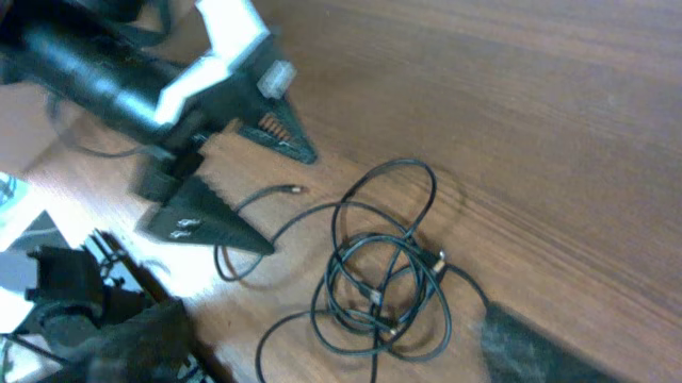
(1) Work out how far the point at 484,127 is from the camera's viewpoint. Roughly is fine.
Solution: ~46 centimetres.
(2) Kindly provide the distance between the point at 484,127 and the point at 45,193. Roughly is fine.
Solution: ~84 centimetres.
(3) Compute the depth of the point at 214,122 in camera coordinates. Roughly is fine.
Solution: ~23 centimetres.
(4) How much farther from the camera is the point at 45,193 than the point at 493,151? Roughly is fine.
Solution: ~26 centimetres.
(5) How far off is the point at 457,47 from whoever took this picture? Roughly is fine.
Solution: ~54 centimetres.
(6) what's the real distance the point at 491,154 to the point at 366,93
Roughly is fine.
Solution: ~22 centimetres.
